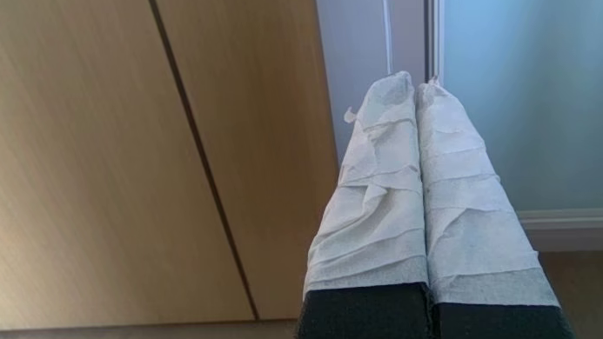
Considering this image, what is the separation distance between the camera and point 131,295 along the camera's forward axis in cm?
89.7

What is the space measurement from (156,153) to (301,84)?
203 mm

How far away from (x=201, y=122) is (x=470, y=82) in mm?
368

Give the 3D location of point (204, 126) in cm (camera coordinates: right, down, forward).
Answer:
(-11.1, -5.1, 66.2)

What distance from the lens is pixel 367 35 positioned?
69.0cm

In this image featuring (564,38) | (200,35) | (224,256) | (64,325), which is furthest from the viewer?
(64,325)

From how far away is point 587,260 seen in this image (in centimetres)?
92.7

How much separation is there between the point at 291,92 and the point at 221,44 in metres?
0.092

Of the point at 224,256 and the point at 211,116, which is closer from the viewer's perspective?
the point at 211,116

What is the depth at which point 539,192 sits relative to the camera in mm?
890

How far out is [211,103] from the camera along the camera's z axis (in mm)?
638

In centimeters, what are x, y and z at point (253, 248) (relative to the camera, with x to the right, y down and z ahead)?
(-6.4, 10.7, 80.5)

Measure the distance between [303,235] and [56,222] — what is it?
1.079 ft

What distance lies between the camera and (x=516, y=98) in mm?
770

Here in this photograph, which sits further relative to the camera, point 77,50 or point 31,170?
point 31,170

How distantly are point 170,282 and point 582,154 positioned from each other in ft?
2.125

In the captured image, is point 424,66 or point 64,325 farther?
point 64,325

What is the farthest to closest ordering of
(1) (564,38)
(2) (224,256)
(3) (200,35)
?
(2) (224,256) > (1) (564,38) > (3) (200,35)

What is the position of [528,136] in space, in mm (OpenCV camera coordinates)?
(337, -50, 812)

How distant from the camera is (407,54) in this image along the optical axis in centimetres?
71.5

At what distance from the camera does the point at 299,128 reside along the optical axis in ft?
2.144

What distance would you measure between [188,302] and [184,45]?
0.455 m

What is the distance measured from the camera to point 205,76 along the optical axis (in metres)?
0.613
